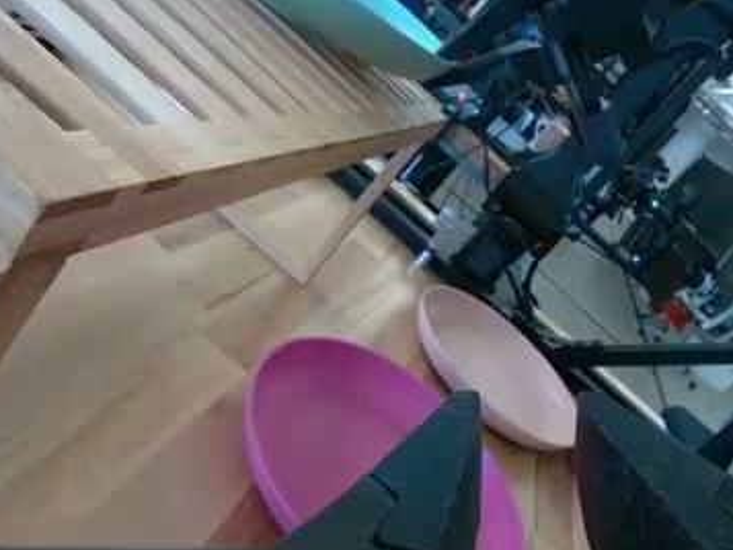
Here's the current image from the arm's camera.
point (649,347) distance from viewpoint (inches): 28.3
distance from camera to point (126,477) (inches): 12.0
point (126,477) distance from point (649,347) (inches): 23.4
